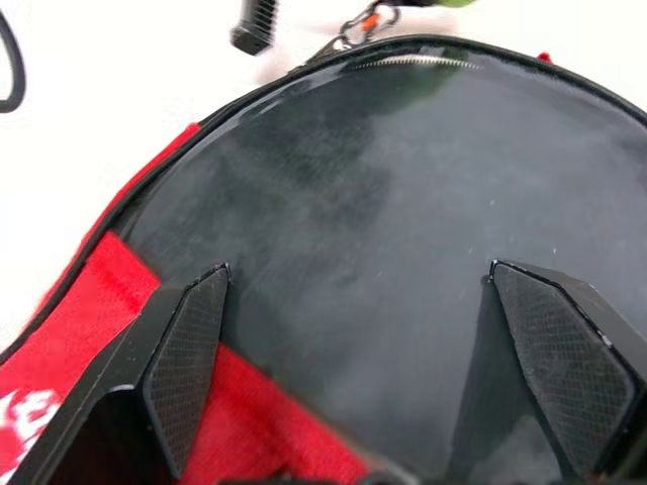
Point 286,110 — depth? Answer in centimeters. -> 14.0 cm
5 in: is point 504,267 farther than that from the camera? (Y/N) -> N
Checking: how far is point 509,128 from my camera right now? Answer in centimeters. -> 13.7 cm
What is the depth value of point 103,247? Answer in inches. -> 4.3 in
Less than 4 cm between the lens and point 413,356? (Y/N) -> N
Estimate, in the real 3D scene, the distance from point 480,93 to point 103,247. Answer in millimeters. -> 137 mm
